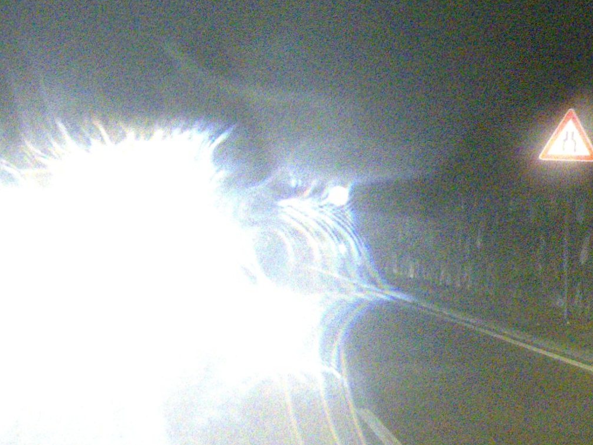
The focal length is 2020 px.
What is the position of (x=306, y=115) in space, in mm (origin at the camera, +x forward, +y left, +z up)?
(67303, -348, 3527)

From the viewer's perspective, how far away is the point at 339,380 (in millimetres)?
20077

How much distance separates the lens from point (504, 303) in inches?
1349

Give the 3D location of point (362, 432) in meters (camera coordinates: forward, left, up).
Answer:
(14.99, -0.49, -1.55)

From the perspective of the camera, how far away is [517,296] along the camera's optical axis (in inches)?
1389

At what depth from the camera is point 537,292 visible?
3400 cm

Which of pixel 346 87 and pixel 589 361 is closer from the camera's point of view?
pixel 589 361

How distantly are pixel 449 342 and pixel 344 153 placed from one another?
38972mm

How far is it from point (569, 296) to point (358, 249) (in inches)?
1368

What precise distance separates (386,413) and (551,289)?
1211 centimetres

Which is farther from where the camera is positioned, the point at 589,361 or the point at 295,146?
the point at 295,146

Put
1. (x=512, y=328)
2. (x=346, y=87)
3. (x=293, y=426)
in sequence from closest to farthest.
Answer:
(x=293, y=426) → (x=512, y=328) → (x=346, y=87)

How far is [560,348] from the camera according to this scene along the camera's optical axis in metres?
25.1

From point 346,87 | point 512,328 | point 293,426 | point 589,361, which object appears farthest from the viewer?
point 346,87

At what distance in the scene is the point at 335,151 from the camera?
221 feet

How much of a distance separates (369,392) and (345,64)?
160 ft

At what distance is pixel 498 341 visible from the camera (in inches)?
1127

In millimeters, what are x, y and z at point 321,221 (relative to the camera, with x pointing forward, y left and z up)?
(67245, -843, 38)

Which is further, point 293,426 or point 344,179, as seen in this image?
point 344,179

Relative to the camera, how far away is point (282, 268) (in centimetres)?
6728

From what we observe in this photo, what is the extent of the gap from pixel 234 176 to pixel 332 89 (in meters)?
4.33

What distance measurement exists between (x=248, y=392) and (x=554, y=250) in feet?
35.2

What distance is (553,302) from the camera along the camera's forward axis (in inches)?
1125
